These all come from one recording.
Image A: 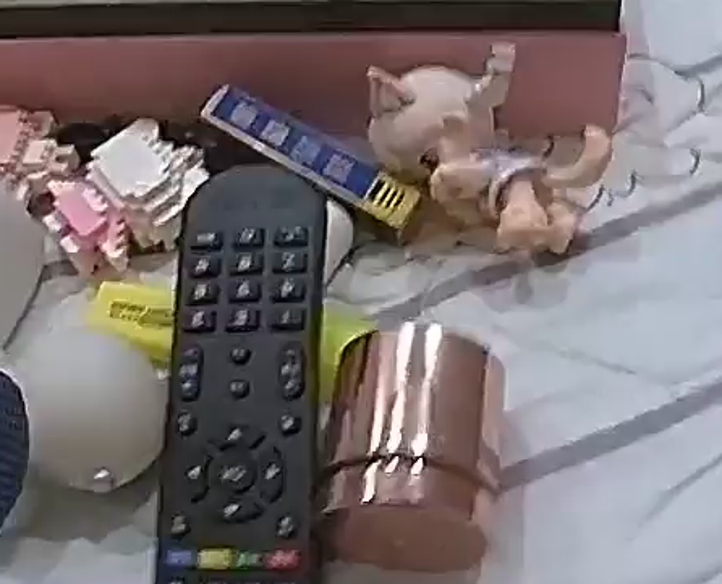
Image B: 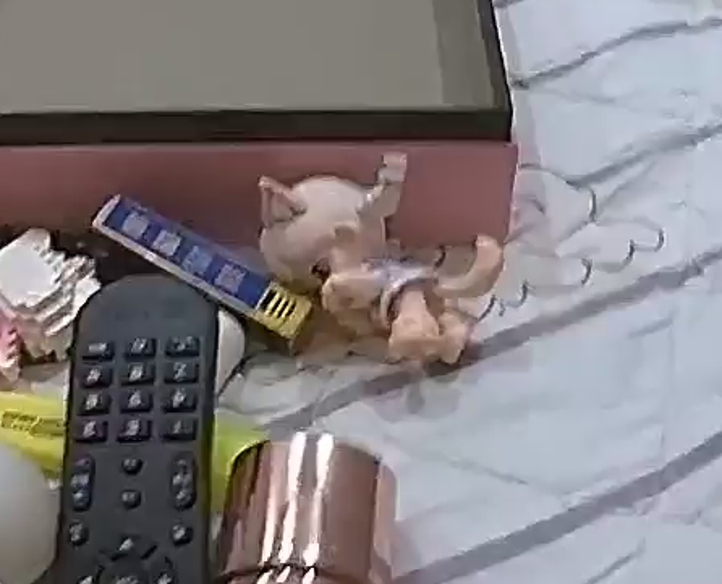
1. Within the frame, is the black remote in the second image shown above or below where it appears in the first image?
below
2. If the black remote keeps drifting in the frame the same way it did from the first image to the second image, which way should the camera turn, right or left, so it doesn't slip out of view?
left
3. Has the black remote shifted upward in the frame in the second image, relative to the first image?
no
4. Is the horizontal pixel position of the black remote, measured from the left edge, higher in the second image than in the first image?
no
